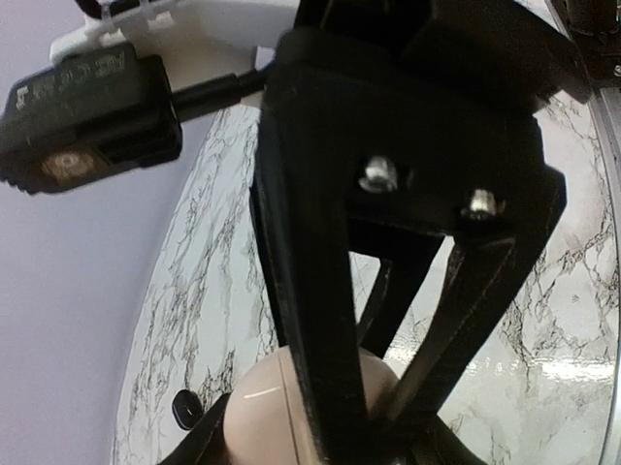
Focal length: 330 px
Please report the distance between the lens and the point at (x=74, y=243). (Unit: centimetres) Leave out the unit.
50.6
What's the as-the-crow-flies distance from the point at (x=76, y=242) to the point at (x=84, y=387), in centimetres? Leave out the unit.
28.7
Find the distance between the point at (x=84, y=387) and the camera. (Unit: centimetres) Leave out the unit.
49.1
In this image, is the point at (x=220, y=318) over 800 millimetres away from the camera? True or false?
False
